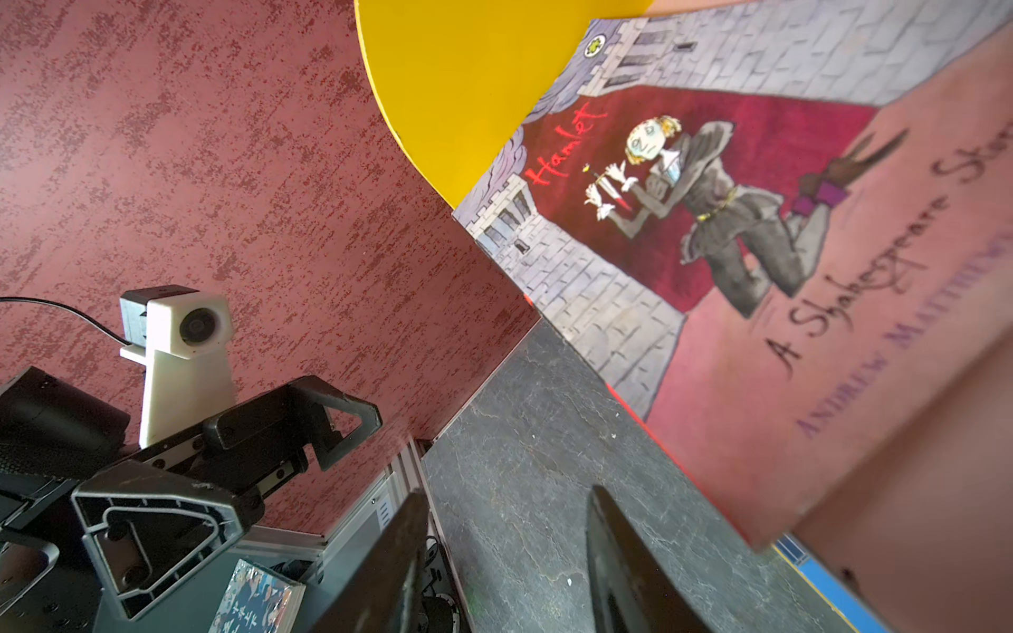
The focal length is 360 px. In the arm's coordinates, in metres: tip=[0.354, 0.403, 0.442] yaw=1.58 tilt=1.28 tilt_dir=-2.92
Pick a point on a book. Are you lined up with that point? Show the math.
Book: pixel (740, 205)
Spot straight below the gripper: (744, 614)
Gap right in the picture ≈ 0.086 m
Gap up in the picture ≈ 0.064 m
Picture right, in the arm's axes = (cos(yaw), sin(yaw)) = (cos(1.58), sin(1.58)) = (-0.009, 1.000)
Picture up, in the arm's axes = (-sin(yaw), cos(yaw)) = (-1.000, -0.009)
Move = gap right * picture right + gap up * picture up = 0.086 * (-0.009, 1.000) + 0.064 * (-1.000, -0.009) = (-0.065, 0.085) m
Goal = tip + move = (0.354, 0.403) + (-0.065, 0.085) = (0.289, 0.488) m
Distance to move = sqrt((-0.065)^2 + 0.085^2) = 0.107 m
Lined up (within 0.02 m)? 0.107 >= 0.02, so no
